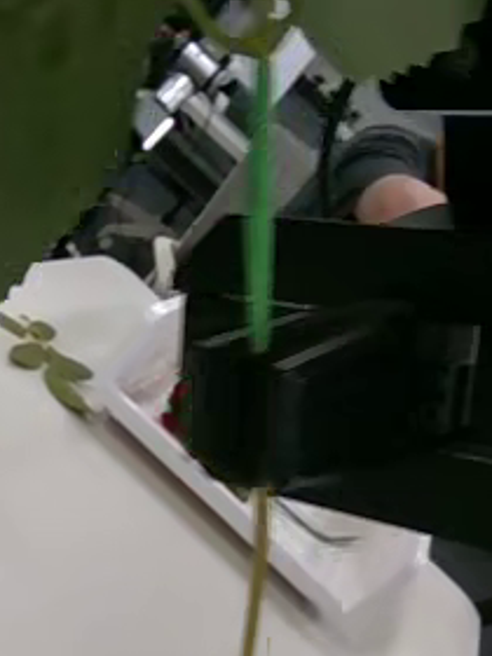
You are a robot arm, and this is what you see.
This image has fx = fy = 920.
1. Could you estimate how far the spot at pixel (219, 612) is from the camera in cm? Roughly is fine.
78
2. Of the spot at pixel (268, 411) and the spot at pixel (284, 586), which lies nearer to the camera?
spot at pixel (268, 411)
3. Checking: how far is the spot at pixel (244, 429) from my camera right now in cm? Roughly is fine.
16
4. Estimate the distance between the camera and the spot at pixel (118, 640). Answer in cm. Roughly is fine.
65
